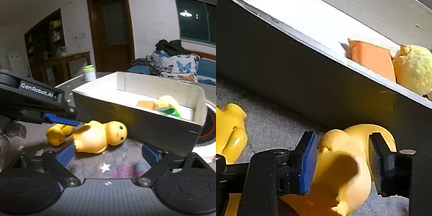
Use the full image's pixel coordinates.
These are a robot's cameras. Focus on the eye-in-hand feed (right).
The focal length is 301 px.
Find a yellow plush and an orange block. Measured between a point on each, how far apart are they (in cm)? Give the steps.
Yellow plush: at (422, 70), depth: about 29.4 cm
Orange block: at (373, 55), depth: about 30.5 cm
Difference across the image: about 5.0 cm
Depth difference = 30.5 - 29.4 = 1.1 cm
Straight-line distance = sqrt(difference across the image^2 + depth difference^2) = sqrt(5.0^2 + 1.1^2) = 5.1 cm
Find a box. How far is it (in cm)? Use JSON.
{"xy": [300, 57], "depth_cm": 19.6}
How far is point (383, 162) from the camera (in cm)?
11.1
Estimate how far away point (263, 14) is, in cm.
18.4
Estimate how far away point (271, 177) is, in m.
0.083
